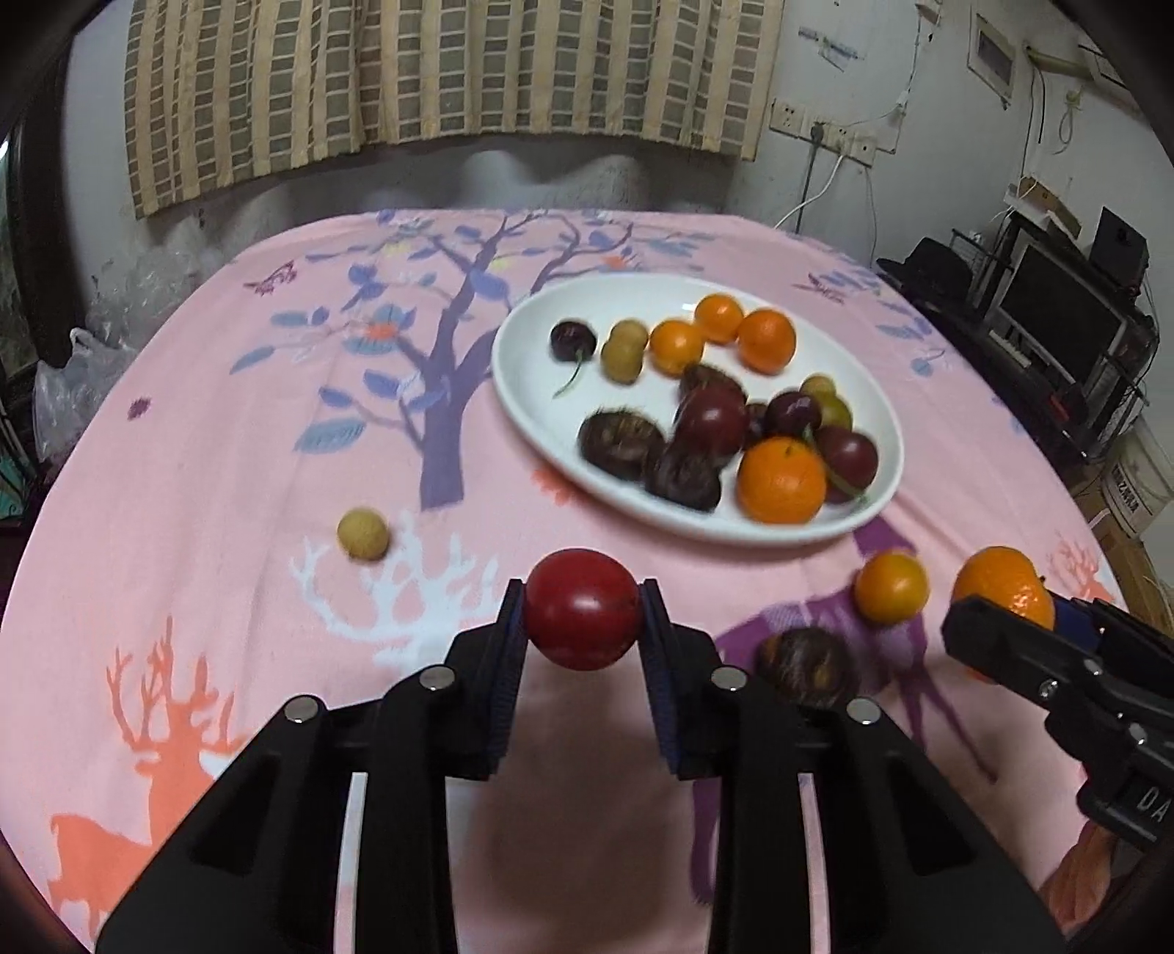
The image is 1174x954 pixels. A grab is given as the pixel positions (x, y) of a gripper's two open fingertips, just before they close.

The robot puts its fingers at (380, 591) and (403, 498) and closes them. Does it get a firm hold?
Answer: No

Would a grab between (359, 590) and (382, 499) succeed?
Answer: Yes

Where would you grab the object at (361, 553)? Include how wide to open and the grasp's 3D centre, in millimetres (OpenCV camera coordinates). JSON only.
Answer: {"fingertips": [[324, 561], [407, 520]], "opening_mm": 44, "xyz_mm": [-96, 26, 185]}

